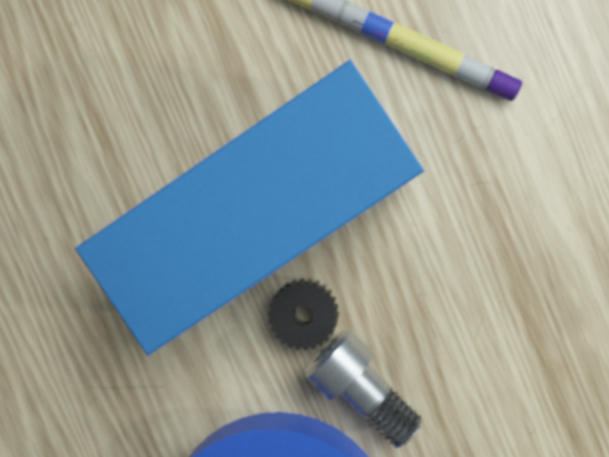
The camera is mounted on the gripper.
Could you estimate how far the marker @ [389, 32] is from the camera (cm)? 29.1
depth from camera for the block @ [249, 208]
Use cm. 23.6
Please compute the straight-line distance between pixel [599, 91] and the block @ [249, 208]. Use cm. 18.2
